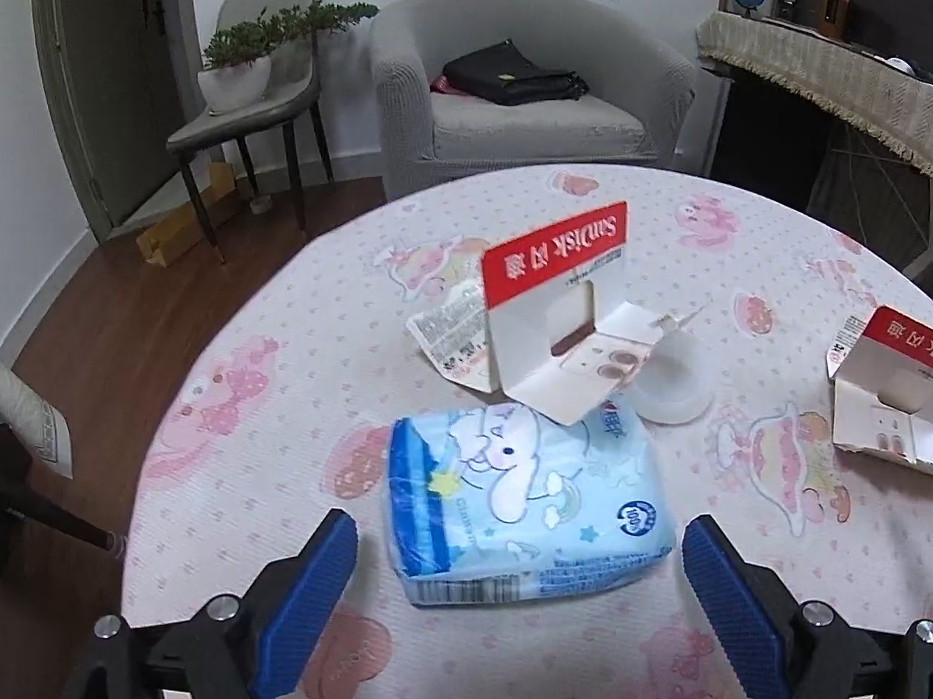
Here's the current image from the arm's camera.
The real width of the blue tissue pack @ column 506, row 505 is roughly 7.5 centimetres.
